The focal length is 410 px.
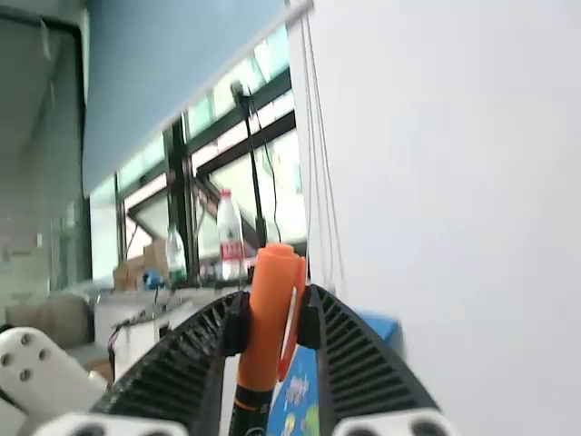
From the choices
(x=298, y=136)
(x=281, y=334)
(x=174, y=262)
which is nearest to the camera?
(x=281, y=334)

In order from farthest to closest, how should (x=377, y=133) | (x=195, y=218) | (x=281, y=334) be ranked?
1. (x=195, y=218)
2. (x=377, y=133)
3. (x=281, y=334)

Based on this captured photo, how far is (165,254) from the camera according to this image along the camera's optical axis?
1413mm

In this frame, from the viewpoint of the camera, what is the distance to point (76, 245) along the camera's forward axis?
2289 mm

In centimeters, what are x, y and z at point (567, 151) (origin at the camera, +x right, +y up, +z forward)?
(29.7, 7.5, 45.6)

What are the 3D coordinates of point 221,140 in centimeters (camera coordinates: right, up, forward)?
(-27.4, 27.2, 142.4)

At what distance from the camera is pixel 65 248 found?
2.280 m

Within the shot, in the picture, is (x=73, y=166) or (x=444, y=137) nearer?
(x=444, y=137)

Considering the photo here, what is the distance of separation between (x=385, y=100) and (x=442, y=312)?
0.334 m

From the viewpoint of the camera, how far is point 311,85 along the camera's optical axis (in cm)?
78.8

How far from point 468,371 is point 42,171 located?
2511 millimetres

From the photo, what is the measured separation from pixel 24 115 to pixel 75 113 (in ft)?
0.898

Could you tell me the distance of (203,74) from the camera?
1.099 metres

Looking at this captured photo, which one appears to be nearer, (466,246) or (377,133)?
(466,246)

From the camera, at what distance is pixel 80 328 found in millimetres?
2016

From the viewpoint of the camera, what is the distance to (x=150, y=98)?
4.592 ft

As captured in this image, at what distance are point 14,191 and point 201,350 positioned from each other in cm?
267.9

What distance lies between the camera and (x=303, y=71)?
809 millimetres

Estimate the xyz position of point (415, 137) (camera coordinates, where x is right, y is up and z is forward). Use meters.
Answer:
(0.170, 0.119, 0.604)

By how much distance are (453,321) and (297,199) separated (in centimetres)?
58.3

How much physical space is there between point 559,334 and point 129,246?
78.44 inches

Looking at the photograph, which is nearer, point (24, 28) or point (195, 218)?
point (195, 218)

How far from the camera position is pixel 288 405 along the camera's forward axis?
67.2 cm
